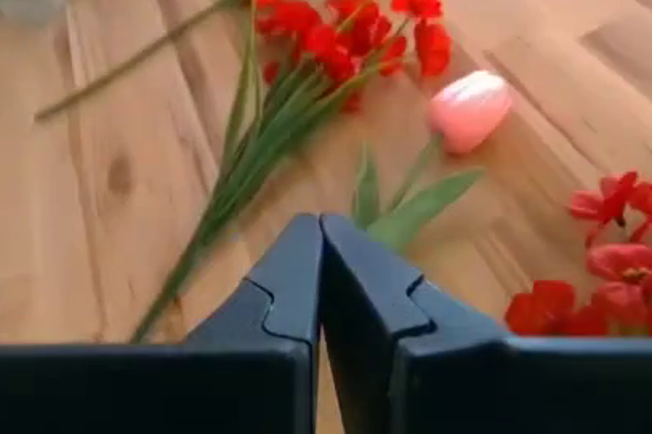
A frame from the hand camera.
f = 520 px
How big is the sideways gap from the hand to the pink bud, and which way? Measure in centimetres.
Right 8.9 cm.
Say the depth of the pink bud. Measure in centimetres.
26.7 cm.
